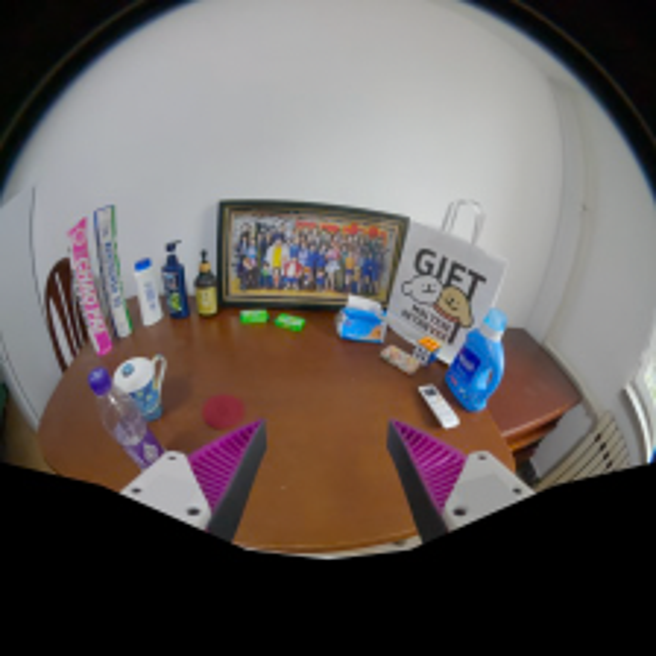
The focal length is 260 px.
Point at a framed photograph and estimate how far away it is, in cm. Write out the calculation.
Pixel: (311, 256)
Endpoints: (311, 305), (313, 205)
Apparent size = √((313 − 311)² + (305 − 205)²) = 100 px
Physical size ≈ 32.0 cm
Depth = focal length × physical size ÷ apparent size = 260 × 32.0 ÷ 100 = 83.2 cm
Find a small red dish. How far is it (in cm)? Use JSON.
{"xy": [224, 405], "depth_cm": 47.9}
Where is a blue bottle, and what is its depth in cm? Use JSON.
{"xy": [481, 358], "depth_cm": 50.4}
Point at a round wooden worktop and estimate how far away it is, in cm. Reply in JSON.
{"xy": [308, 426], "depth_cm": 47.4}
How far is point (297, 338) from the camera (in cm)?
71.5
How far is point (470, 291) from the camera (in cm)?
58.0
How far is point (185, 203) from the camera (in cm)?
66.4
